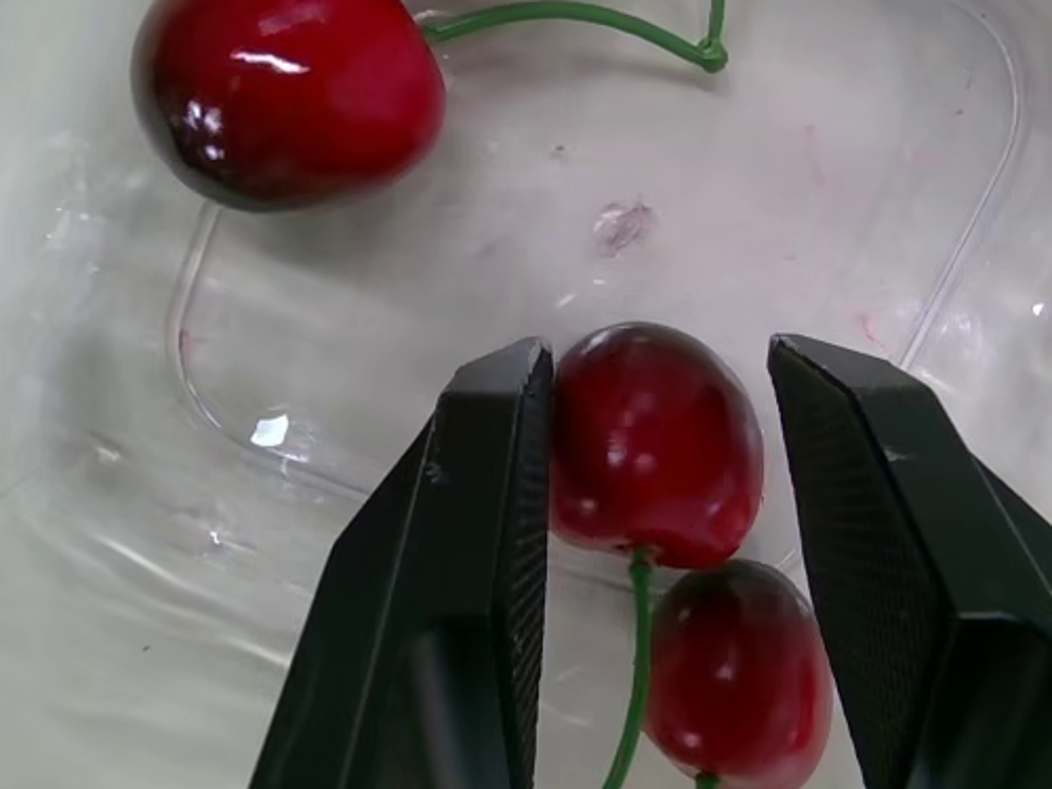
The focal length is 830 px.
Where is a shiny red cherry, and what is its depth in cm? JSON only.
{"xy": [287, 74], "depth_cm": 8.0}
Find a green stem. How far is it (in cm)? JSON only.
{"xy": [638, 703], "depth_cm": 11.3}
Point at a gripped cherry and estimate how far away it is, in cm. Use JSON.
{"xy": [741, 674], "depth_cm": 10.5}
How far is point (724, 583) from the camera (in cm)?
11.1
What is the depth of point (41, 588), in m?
0.115
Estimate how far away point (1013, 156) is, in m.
0.125
